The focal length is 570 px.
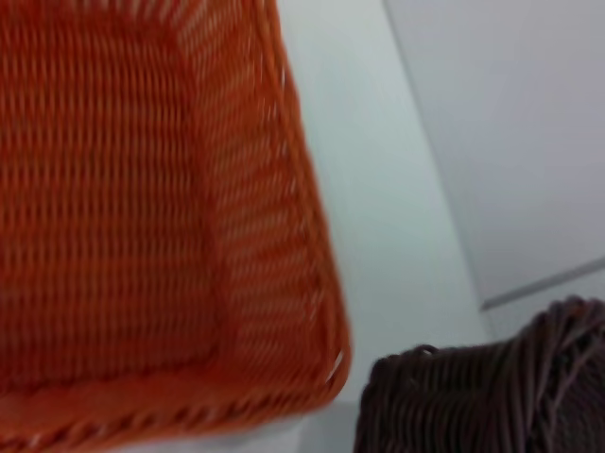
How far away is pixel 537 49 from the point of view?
455 mm

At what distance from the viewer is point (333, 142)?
1.521ft

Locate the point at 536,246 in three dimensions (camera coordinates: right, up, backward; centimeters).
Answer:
(18.2, -1.5, -46.2)

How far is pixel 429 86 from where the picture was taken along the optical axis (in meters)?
0.533

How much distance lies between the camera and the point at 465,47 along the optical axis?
1.657 feet

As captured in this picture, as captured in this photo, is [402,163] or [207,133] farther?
[402,163]

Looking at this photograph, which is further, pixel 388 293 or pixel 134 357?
pixel 388 293

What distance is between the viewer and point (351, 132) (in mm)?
479

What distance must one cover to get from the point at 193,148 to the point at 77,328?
13.6 cm

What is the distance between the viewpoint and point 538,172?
460 mm

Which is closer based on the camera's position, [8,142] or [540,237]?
[8,142]

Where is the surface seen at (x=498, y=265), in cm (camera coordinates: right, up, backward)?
(16.1, -3.2, -48.9)

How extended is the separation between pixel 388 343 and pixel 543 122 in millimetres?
214

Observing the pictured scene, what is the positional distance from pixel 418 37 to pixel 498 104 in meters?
0.110

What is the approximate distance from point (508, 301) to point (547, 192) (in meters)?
0.096

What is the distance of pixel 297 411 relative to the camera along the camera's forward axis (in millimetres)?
272

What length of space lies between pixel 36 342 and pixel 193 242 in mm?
104

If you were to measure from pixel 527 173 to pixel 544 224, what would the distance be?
1.73 inches

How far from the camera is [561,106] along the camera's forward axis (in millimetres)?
443

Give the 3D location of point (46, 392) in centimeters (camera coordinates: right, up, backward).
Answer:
(-12.7, -8.0, -27.9)

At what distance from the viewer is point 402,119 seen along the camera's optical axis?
523mm
